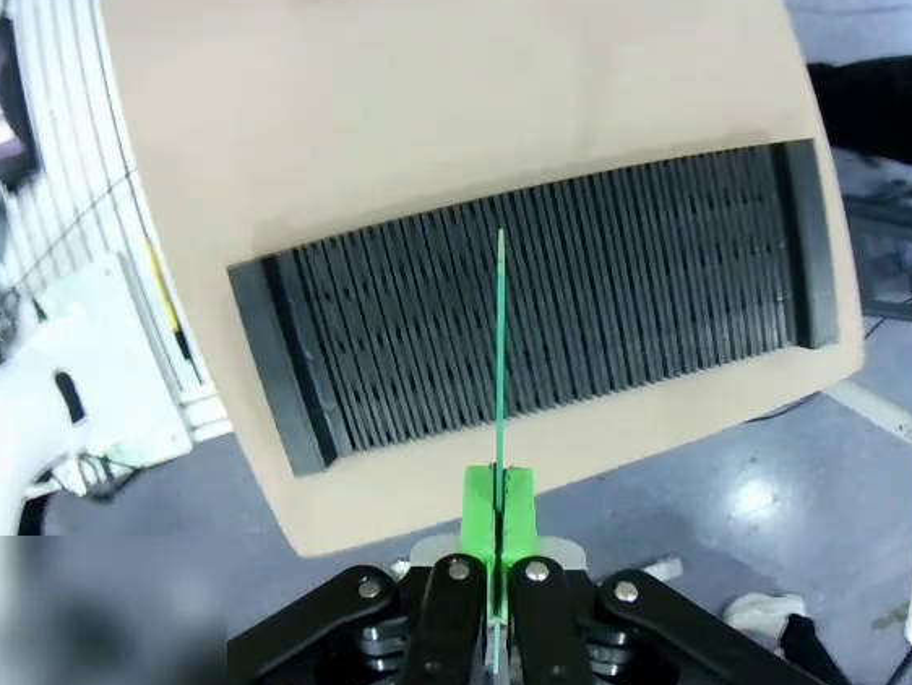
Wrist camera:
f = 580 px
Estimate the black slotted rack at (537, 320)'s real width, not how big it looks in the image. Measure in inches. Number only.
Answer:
7.0
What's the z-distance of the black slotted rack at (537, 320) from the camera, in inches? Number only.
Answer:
18.0
